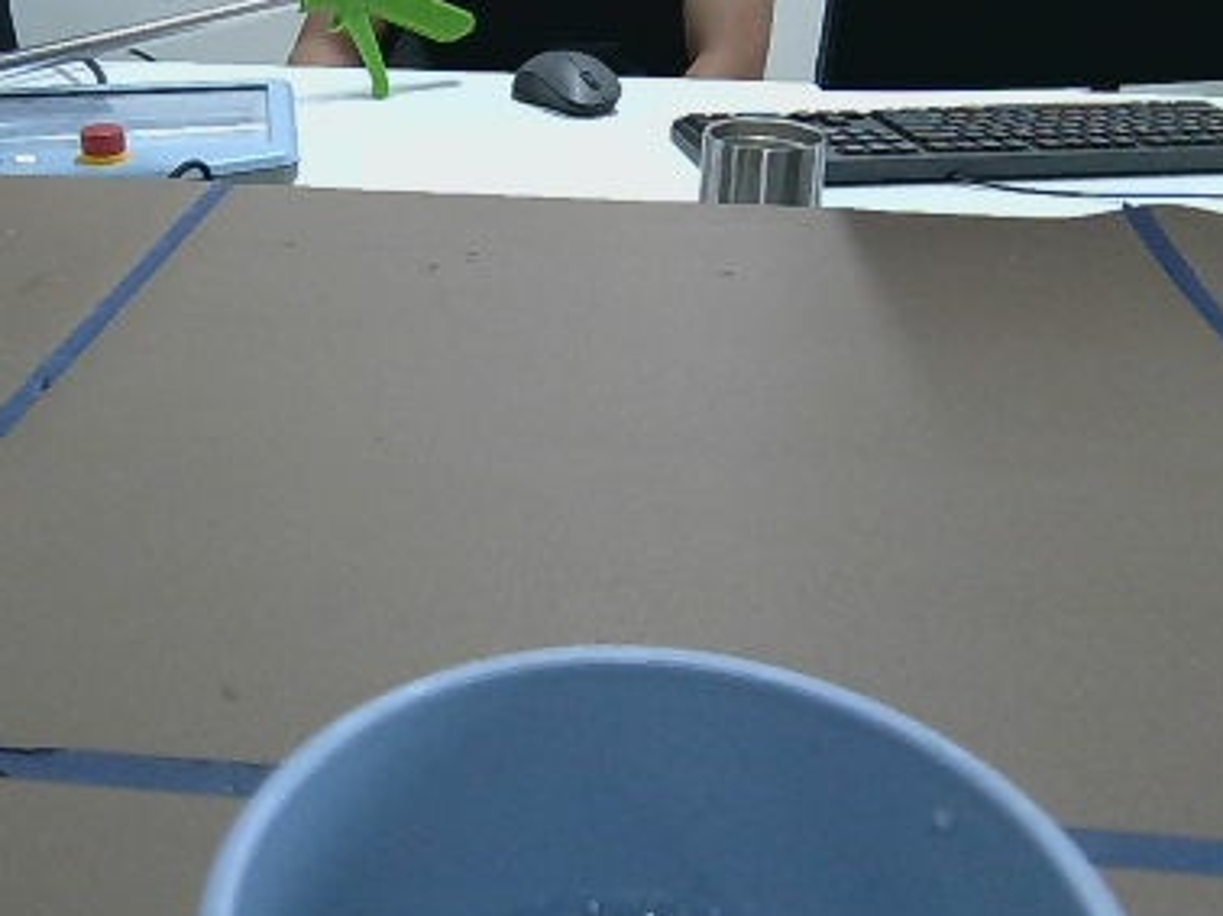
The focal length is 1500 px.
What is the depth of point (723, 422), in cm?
46.0
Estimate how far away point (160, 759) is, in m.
0.309
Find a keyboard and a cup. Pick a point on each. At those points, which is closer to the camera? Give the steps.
Keyboard: at (1001, 140), depth ≈ 107.7 cm
Cup: at (577, 875), depth ≈ 16.8 cm
Depths: 16.8 < 107.7
Closer: cup
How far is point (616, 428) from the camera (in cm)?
45.5
